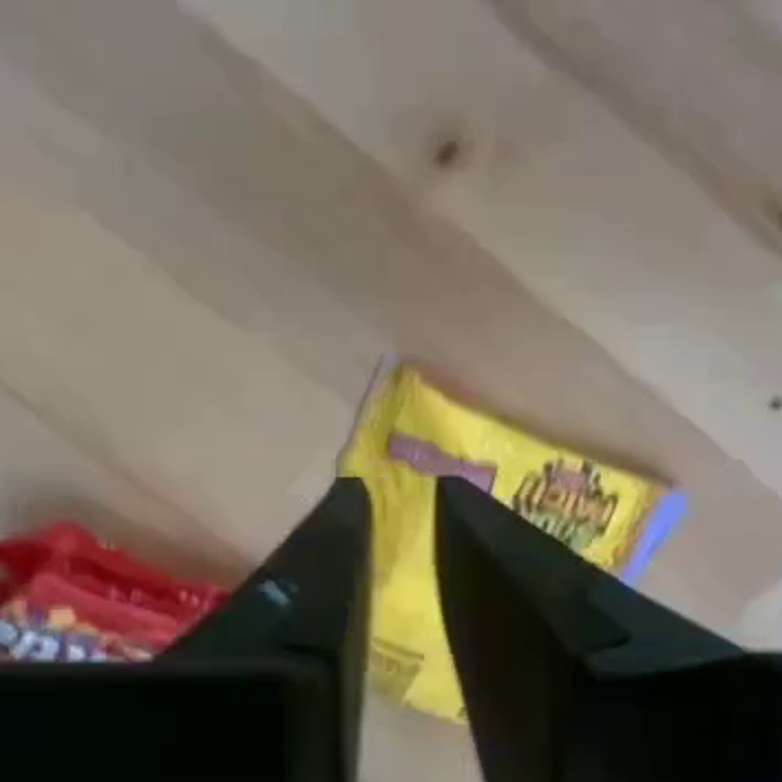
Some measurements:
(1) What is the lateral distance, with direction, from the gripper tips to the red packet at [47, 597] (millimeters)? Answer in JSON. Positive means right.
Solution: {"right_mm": -80}
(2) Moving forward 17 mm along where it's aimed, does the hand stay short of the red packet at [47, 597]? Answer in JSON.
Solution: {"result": true}
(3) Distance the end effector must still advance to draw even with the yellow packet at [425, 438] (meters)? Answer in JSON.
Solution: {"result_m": 0.049}
